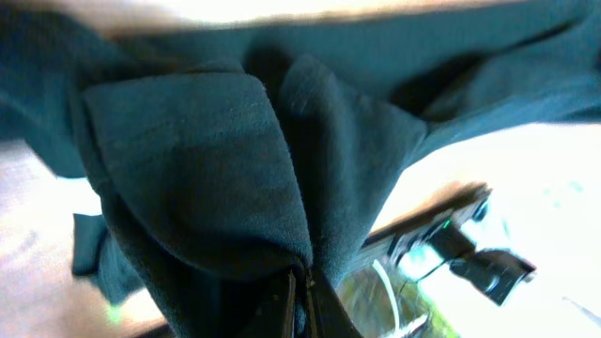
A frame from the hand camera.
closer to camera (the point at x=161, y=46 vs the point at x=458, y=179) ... The point at x=161, y=46
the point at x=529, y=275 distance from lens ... 404 millimetres
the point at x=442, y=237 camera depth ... 493 millimetres
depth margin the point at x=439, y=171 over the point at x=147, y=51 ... 285 millimetres
